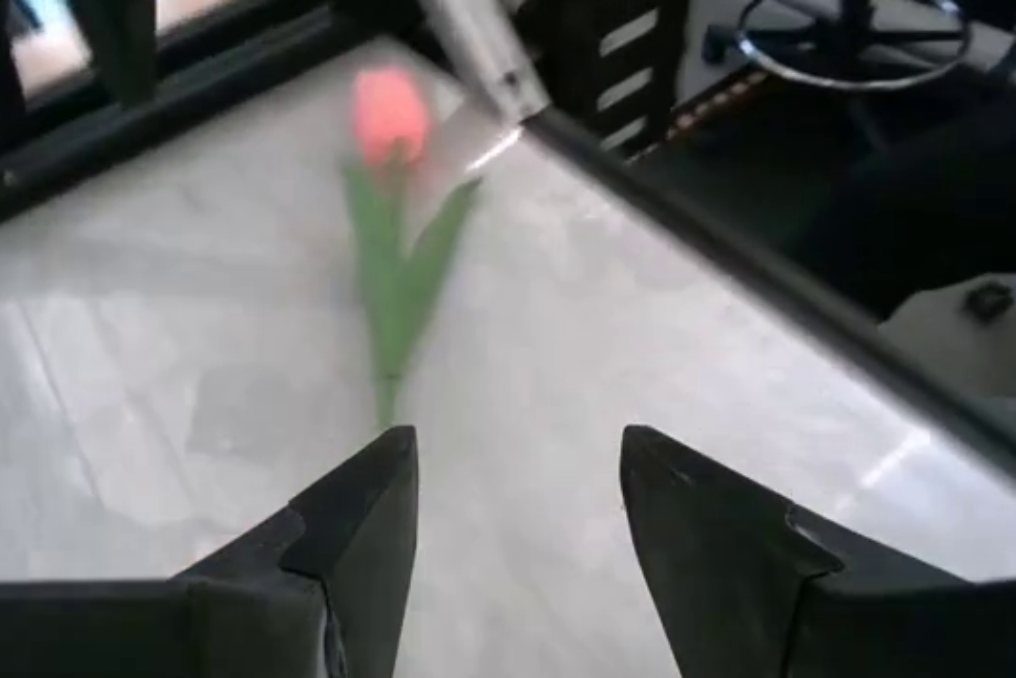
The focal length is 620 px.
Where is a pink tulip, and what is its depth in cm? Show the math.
Pixel: (390, 115)
Endpoints: (354, 115), (430, 115)
Size in pixels = 430 - 354 = 76 px
Physical size ≈ 3.2 cm
Distance = focal length · physical size / size in pixels = 620 · 3.2 / 76 = 26.1 cm
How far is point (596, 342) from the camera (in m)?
0.20
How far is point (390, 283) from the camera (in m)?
0.22
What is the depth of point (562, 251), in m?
0.23
